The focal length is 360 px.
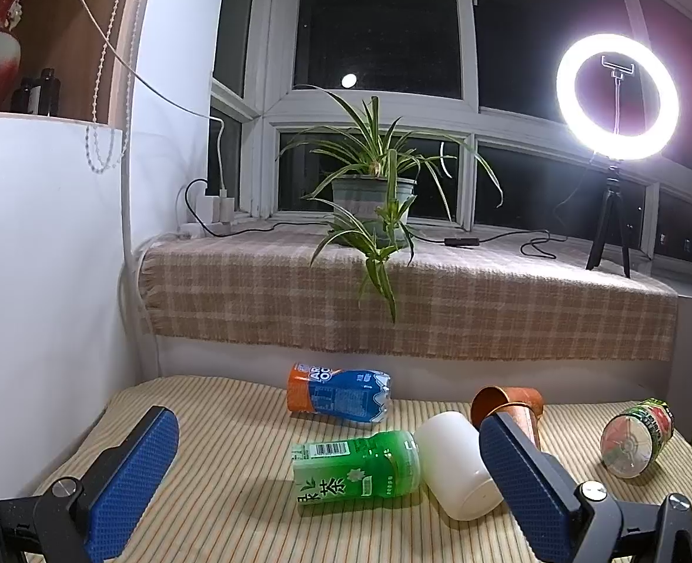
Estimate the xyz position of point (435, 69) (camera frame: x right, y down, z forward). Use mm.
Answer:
(323, -757, 1096)

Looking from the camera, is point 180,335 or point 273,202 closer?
point 180,335

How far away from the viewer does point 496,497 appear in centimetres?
25.6

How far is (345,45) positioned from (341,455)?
1.309 meters

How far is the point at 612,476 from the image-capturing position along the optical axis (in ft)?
1.001

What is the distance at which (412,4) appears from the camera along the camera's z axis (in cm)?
104.6

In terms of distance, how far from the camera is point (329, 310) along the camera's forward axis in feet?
1.546

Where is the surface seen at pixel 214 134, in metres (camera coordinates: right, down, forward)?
(-0.329, -0.382, 0.827)

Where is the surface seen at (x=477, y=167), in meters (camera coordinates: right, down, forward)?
(0.476, -0.418, 1.205)

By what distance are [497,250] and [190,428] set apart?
2.006 feet

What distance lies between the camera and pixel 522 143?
1108 mm

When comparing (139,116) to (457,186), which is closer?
(139,116)

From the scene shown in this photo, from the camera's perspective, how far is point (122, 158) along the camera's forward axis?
435 millimetres

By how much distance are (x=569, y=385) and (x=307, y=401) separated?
416 mm

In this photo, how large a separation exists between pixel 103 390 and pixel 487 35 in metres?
1.519

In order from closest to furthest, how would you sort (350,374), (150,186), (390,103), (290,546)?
(290,546), (350,374), (150,186), (390,103)

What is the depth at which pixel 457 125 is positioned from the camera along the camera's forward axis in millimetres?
1117

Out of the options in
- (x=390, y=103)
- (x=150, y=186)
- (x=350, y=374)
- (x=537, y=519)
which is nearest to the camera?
(x=537, y=519)

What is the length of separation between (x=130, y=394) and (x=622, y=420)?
0.657m

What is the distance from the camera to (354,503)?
0.283 meters

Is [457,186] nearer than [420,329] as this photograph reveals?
No

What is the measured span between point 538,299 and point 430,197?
896 mm

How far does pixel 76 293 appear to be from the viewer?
14.34 inches
